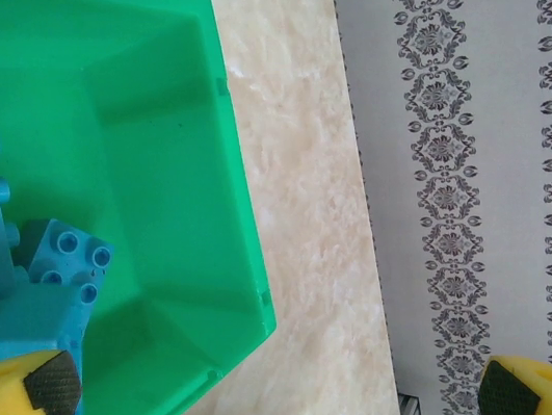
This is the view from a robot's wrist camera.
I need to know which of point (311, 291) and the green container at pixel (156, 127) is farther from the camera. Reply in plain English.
Ranking point (311, 291) and the green container at pixel (156, 127) by depth, the farther comes out as point (311, 291).

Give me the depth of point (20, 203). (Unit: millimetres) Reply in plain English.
The range from the camera to point (20, 203) is 167mm.

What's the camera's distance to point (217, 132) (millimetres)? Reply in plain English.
Point (217, 132) has a depth from the camera of 160mm.

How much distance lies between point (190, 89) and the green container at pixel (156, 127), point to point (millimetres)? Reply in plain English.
In the real scene, point (190, 89) and the green container at pixel (156, 127) are separated by 27mm, point to point.

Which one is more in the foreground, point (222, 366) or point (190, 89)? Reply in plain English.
Between point (190, 89) and point (222, 366), the nearer to the camera turns out to be point (190, 89).

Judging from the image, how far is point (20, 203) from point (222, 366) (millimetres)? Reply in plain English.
The Euclidean distance from point (20, 203) to point (222, 366) measures 115mm.

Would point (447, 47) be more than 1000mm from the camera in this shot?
No.

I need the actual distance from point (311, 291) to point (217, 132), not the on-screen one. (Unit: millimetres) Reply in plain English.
Straight-line distance, point (311, 291) to point (217, 132): 234mm.

